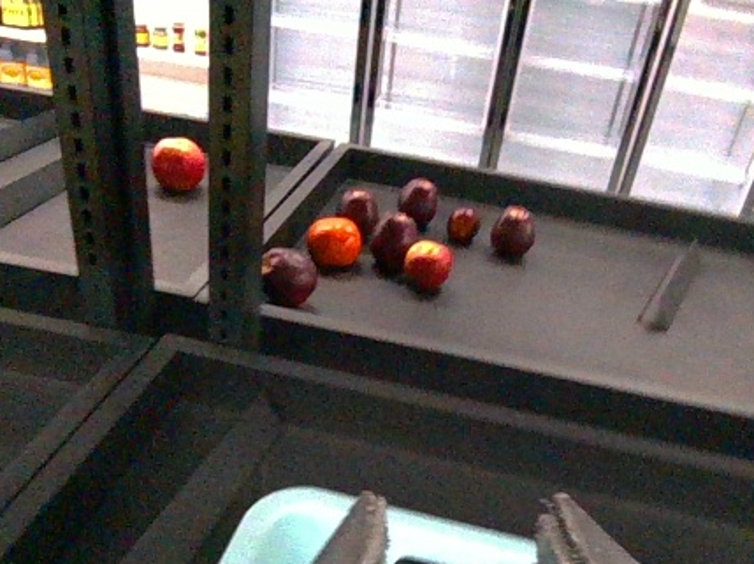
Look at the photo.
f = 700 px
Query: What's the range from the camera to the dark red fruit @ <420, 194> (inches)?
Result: 47.5 inches
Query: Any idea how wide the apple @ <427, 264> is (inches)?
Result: 2.7 inches
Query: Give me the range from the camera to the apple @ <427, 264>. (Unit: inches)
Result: 40.6 inches
